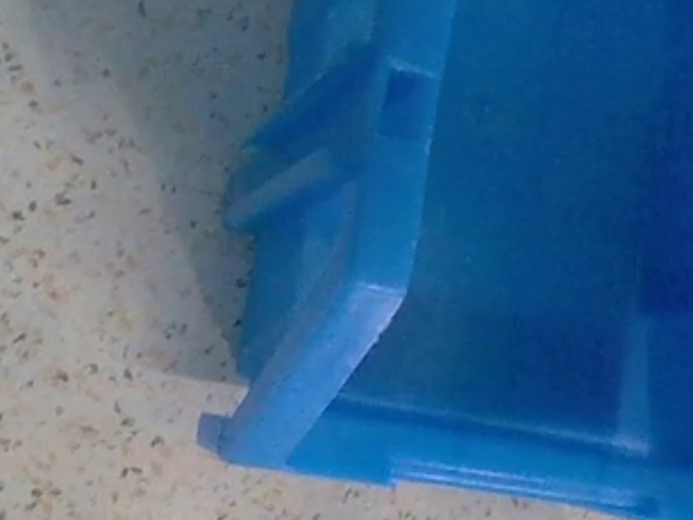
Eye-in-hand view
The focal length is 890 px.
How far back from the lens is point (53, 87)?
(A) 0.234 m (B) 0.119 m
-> A
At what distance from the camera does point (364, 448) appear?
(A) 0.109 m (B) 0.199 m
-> B
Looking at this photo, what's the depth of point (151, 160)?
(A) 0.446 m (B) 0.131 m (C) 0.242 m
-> C
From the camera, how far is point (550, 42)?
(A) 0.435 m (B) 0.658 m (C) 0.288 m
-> C
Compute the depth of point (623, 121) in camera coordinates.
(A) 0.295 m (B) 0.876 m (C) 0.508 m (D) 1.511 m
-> A
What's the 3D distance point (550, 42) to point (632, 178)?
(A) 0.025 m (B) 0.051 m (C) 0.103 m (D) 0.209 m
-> B
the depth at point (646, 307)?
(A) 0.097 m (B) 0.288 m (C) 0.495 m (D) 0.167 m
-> B
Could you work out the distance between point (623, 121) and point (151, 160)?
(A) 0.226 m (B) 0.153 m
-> B
